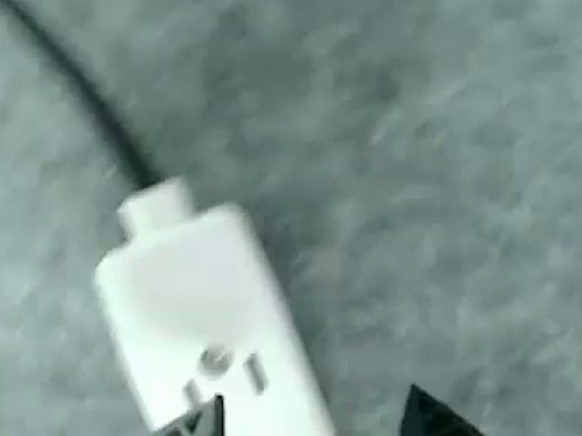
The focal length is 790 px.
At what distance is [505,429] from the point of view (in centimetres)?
15.7

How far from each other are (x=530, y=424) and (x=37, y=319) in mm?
103

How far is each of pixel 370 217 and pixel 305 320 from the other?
25 mm

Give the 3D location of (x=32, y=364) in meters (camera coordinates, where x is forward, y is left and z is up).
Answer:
(0.165, 0.054, -0.031)

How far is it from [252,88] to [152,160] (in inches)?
0.96

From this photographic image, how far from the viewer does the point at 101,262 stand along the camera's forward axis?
0.532ft

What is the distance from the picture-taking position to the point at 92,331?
163 millimetres

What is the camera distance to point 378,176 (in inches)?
6.15

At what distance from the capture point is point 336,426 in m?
0.16

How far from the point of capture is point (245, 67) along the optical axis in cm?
15.7

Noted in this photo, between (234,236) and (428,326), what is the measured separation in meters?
0.04

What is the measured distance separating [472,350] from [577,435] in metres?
0.03

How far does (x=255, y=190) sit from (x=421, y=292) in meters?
0.04

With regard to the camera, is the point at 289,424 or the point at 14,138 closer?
the point at 289,424

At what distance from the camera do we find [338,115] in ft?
0.51

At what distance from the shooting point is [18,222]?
16.4cm

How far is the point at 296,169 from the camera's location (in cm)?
15.8

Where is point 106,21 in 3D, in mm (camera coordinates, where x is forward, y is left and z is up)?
(159, 35, 37)

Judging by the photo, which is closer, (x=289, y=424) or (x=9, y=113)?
(x=289, y=424)

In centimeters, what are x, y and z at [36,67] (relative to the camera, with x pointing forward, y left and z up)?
(16.1, 5.0, 2.9)
